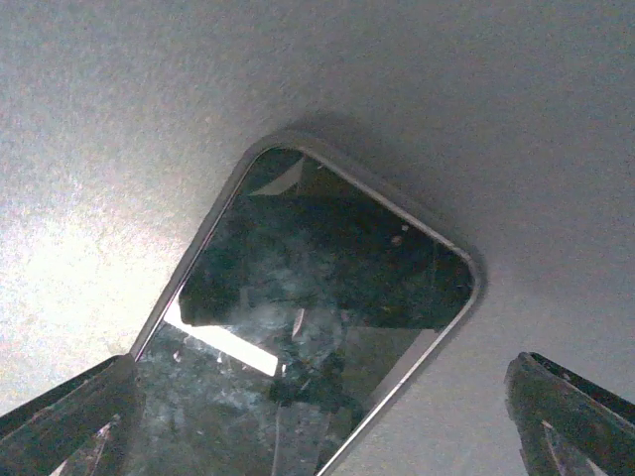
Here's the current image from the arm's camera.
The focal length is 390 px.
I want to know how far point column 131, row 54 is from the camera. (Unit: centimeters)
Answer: 10.0 centimeters
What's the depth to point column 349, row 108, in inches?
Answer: 4.0 inches
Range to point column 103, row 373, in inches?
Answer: 3.2 inches
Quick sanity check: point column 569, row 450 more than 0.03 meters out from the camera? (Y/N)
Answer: Y
